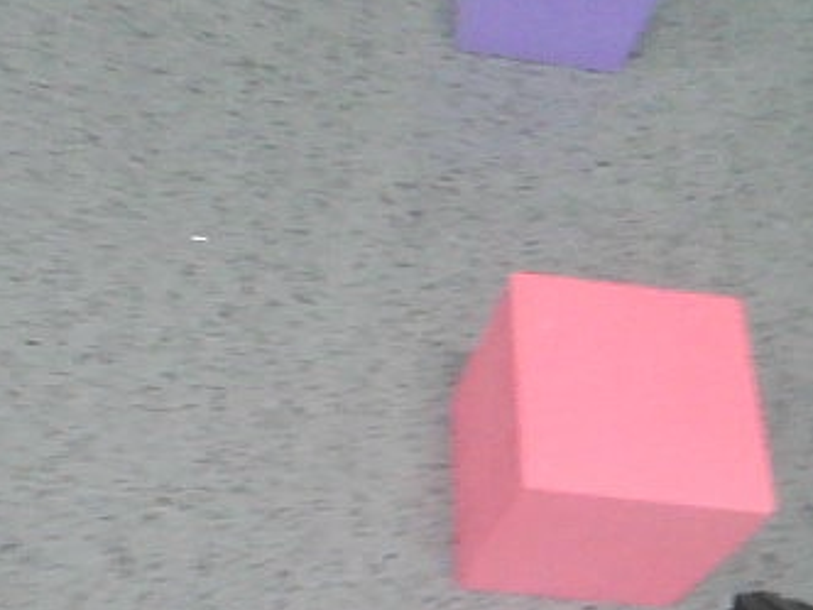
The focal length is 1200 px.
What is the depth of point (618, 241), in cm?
38.7
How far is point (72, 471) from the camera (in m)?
0.313
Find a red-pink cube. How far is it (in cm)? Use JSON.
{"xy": [606, 412], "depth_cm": 27.8}
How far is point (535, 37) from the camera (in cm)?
41.4
